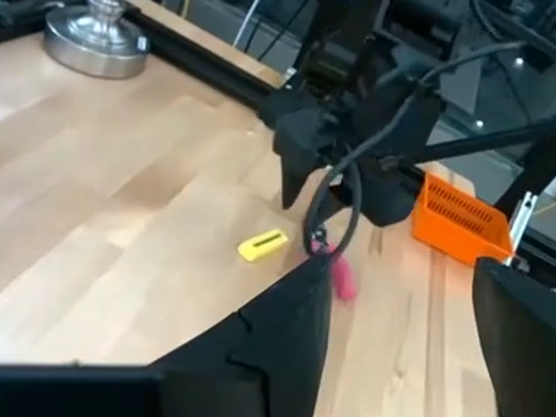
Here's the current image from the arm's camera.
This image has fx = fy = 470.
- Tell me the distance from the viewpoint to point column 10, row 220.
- 46 cm
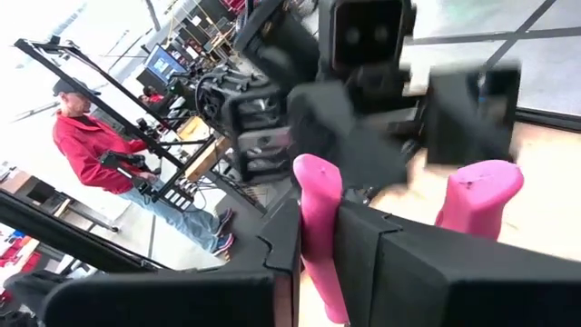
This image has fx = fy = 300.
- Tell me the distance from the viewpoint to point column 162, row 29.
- 392 cm
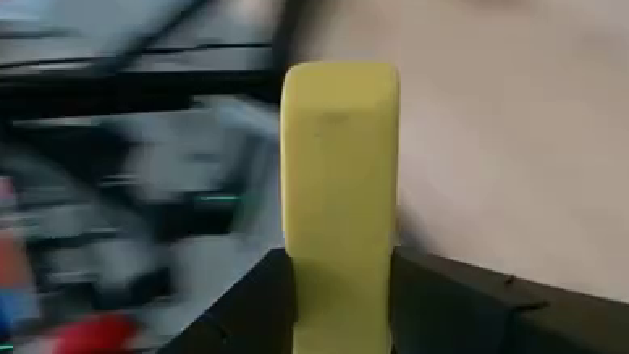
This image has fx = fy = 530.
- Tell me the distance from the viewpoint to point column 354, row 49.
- 54 cm
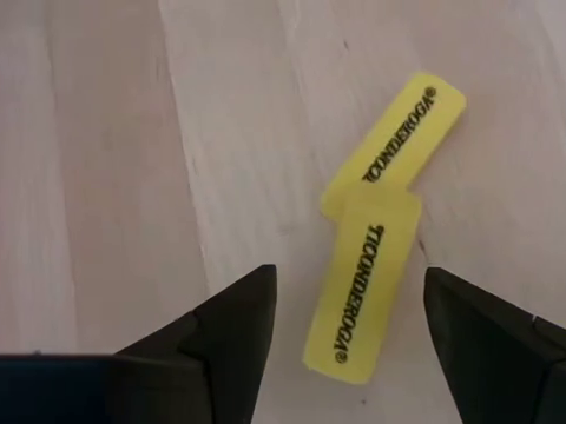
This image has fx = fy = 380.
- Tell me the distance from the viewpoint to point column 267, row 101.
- 15 cm
